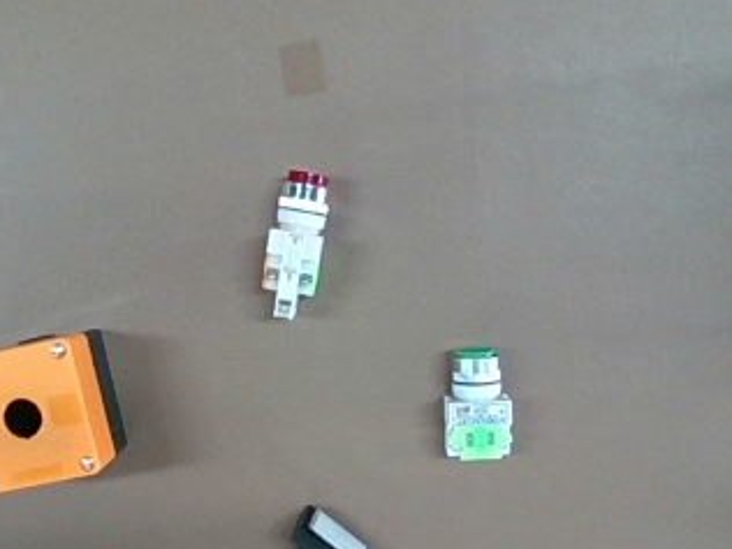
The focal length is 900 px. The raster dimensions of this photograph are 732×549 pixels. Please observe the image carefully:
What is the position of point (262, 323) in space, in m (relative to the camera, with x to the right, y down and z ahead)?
(-0.063, 0.030, 0.542)

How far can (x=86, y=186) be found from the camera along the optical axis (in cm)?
53.7

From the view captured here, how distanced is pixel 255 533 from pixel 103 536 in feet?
0.319

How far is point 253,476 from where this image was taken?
0.546 metres

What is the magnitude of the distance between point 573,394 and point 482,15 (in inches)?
9.02

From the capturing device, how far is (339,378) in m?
0.545

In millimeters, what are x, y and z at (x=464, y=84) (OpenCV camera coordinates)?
(56, -109, 539)

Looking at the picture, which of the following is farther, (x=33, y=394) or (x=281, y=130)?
(x=281, y=130)

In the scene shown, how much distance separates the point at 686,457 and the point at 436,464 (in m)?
0.154

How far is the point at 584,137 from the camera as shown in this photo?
54.2 centimetres

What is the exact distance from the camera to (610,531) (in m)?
0.552

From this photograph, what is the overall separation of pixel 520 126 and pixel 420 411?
0.178 m

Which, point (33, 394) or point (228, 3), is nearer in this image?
point (33, 394)

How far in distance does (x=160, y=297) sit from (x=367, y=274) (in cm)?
12.5

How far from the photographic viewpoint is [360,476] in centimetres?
54.7

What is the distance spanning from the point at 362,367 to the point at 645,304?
173 millimetres

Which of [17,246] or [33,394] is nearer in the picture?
[33,394]

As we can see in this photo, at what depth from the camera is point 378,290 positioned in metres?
0.543

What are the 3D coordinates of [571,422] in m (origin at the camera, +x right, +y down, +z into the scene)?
(0.125, 0.091, 0.549)

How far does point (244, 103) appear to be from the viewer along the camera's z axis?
0.537 meters

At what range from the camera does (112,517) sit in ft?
1.788
